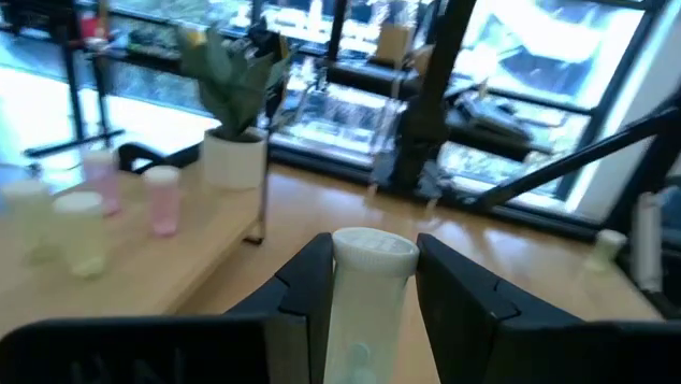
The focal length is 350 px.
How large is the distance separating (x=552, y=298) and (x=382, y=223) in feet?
0.791

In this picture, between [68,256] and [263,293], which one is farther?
[68,256]

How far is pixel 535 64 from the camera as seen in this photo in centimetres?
277.5

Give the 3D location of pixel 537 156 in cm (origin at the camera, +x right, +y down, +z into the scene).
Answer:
(55.9, -10.0, 97.4)

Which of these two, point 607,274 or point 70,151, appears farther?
point 70,151

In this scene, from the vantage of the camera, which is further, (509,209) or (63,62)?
(63,62)

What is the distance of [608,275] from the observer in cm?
50.7

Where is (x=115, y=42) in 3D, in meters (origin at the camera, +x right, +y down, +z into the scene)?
(-1.283, -0.851, 1.984)

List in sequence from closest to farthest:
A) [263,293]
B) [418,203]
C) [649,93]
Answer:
[263,293]
[418,203]
[649,93]

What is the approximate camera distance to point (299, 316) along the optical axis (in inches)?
2.40

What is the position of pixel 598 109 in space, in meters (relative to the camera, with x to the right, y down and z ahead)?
(2.084, -0.667, 2.754)

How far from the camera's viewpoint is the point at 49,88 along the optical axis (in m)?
3.121

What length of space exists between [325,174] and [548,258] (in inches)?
15.40

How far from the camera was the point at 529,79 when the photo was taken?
2.823m

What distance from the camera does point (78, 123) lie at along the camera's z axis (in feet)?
8.969

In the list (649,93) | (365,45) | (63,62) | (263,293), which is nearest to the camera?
(263,293)

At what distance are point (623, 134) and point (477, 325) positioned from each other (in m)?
0.634

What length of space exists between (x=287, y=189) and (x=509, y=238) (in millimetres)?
371

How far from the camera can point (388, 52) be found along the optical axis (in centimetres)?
130.9

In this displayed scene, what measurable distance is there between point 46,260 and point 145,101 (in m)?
3.697

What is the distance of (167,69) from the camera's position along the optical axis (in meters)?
1.800

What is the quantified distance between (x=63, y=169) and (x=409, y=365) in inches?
106.73

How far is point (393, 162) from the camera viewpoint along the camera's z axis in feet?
2.043
